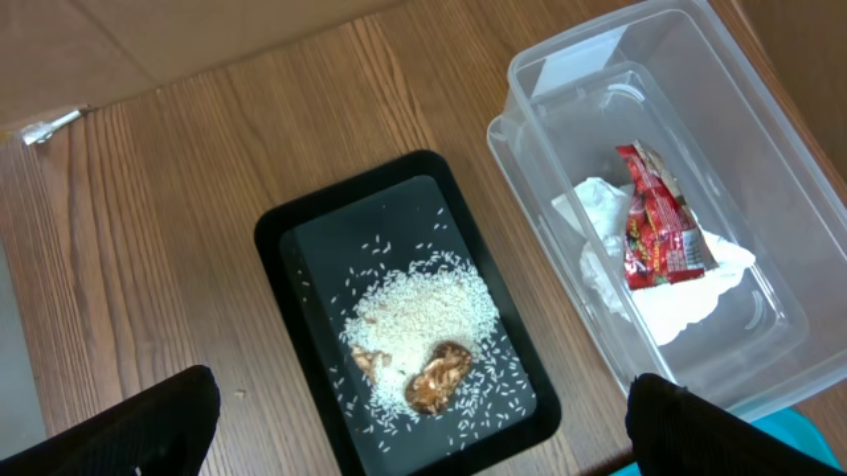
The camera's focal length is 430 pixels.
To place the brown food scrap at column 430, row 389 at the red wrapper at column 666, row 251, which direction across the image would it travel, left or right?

Right

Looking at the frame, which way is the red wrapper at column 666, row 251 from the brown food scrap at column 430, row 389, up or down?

Up

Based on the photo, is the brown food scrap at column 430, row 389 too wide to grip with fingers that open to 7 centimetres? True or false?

False

